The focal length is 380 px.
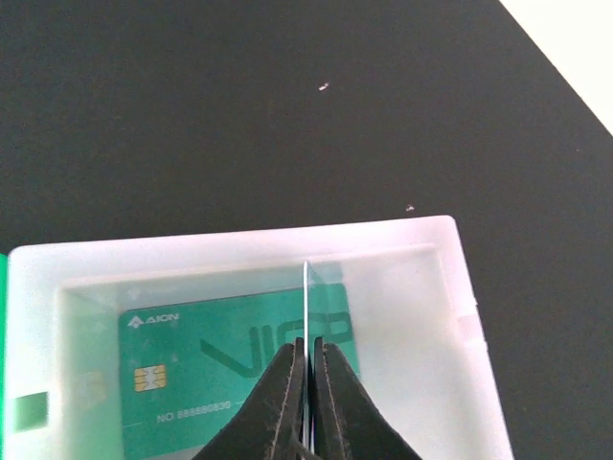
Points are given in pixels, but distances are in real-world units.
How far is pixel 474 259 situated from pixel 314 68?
14.6cm

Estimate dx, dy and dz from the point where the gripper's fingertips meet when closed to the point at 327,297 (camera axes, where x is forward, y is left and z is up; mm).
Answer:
(76, -8, 4)

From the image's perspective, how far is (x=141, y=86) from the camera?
7.42 inches

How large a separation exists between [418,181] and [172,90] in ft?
0.471

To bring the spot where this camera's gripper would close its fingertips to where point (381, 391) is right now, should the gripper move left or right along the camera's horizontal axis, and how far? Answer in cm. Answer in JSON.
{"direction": "right", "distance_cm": 3.0}

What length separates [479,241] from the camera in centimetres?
22.1

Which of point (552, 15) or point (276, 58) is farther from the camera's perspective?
point (552, 15)

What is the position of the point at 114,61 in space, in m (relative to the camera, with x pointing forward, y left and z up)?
(0.188, 0.098, 0.087)

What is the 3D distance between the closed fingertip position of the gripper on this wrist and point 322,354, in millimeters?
14

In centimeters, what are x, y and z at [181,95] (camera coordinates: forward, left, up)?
(19.3, 6.5, 7.1)

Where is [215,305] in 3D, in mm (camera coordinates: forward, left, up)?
(157, 38, -30)

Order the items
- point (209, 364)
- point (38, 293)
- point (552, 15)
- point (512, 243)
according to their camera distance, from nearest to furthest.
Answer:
point (38, 293) → point (209, 364) → point (512, 243) → point (552, 15)

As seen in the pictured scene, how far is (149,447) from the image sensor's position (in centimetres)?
13.6

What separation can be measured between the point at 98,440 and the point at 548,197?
0.899ft

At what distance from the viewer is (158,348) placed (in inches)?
5.72

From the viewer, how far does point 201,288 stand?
0.133 meters

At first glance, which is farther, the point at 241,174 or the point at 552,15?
the point at 552,15

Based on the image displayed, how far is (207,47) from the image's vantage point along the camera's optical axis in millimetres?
206

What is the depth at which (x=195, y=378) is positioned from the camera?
147 millimetres

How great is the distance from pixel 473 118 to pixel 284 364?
23.0 centimetres

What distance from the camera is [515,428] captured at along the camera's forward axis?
19.4 cm

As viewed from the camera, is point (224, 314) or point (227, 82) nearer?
point (224, 314)

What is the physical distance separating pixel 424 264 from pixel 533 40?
27.2cm

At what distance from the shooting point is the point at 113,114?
0.180m

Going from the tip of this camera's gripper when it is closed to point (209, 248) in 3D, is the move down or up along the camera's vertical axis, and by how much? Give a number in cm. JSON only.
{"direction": "up", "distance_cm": 2.9}

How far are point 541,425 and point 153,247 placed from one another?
8.61 inches

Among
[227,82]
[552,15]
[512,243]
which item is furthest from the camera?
[552,15]
